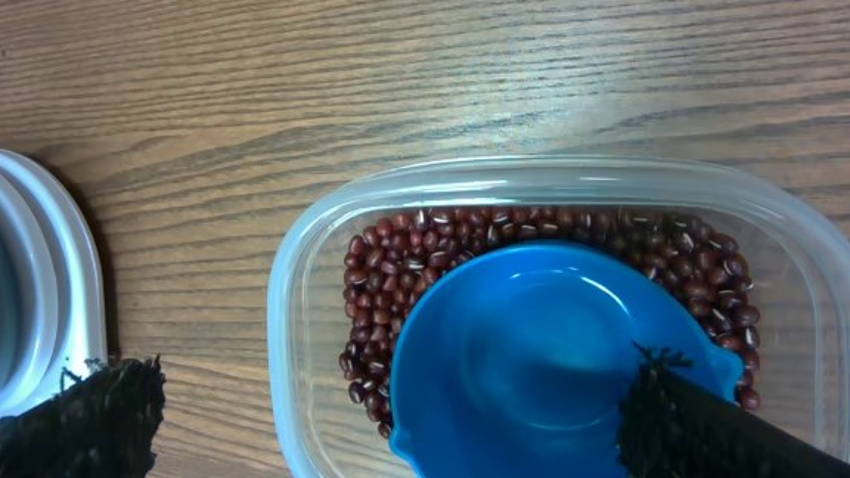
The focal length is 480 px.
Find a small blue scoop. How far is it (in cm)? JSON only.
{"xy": [515, 359], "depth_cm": 15.0}
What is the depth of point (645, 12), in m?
0.180
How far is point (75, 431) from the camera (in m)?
0.070
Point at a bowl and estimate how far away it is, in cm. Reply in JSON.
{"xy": [813, 288], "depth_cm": 11.4}
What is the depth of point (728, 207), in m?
0.116
